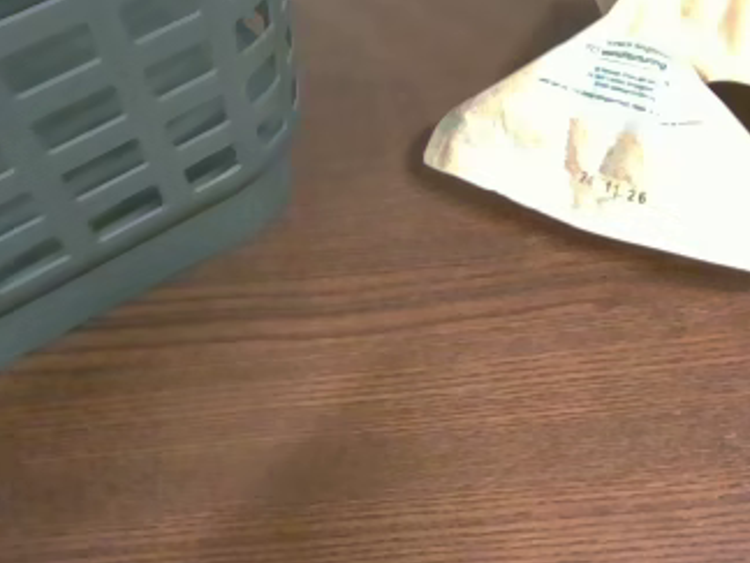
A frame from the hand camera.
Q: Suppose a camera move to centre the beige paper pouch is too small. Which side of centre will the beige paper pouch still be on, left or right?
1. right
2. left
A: 1.
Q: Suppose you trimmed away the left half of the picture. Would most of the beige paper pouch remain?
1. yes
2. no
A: 1.
